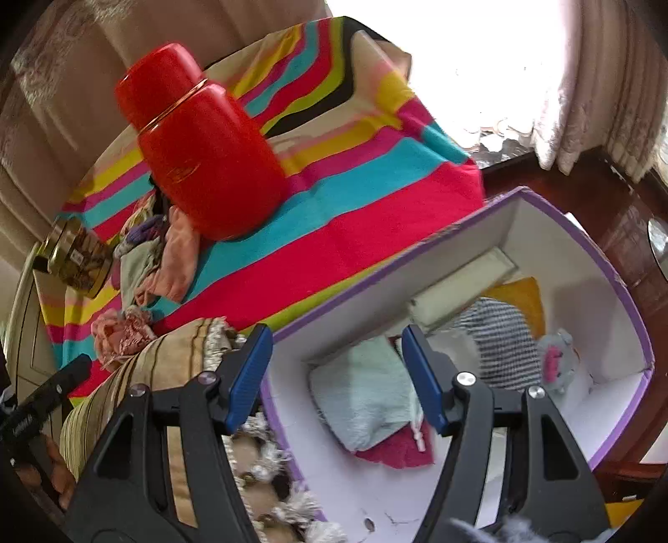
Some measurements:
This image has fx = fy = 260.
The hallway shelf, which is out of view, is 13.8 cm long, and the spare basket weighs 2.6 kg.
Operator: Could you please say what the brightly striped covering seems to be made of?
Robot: It seems to be made of woven fabric.
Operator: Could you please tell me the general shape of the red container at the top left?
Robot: Rounded, with a cylindrical top
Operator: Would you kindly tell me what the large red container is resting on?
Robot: A colourful striped cloth
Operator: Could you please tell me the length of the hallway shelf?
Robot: 13.8 cm
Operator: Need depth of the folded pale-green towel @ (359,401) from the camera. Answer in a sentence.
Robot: It's 0.213 m away.
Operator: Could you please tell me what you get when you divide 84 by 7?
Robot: Dividing 84 by 7 gives 12.
